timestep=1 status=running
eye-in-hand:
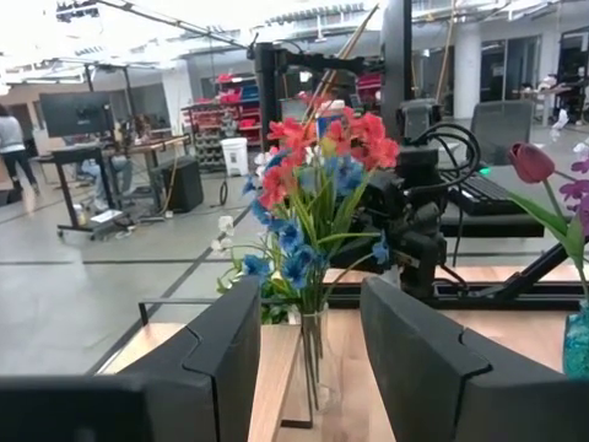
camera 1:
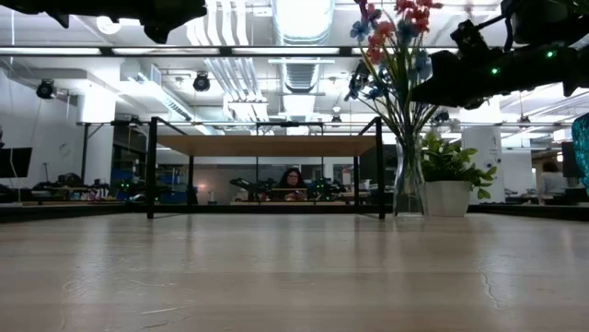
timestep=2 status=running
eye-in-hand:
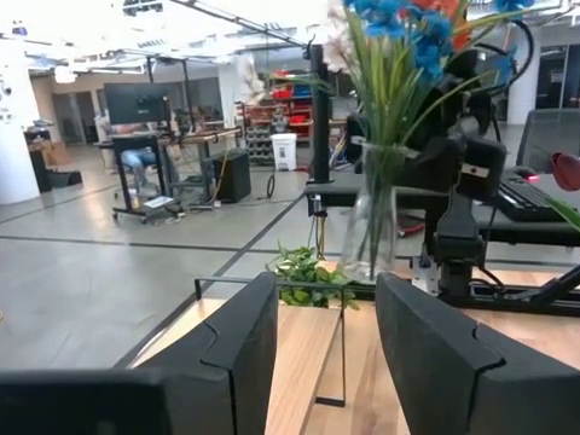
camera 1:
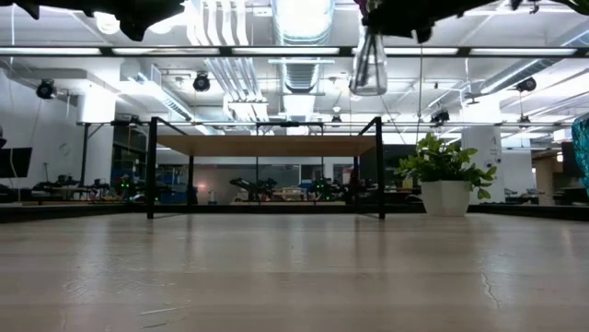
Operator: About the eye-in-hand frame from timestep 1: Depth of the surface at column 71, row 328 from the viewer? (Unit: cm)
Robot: 236.0cm
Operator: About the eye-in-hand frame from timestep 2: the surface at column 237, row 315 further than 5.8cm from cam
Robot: yep
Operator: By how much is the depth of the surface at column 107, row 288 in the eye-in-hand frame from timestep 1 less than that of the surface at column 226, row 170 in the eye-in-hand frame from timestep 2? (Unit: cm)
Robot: 177.2cm
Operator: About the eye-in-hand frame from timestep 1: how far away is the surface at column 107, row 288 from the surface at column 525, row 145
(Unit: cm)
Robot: 299.5cm
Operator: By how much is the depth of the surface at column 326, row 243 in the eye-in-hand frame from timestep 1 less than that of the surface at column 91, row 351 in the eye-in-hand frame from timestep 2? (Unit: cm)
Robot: 165.1cm
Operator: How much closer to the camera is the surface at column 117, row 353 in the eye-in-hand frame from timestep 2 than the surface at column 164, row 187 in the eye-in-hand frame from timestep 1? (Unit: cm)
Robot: 243.3cm
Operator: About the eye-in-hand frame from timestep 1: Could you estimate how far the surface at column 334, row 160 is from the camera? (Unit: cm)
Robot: 41.5cm
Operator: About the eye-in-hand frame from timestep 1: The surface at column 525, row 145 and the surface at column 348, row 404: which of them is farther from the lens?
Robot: the surface at column 348, row 404
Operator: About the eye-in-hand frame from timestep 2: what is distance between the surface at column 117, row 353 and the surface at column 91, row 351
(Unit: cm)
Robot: 15.8cm
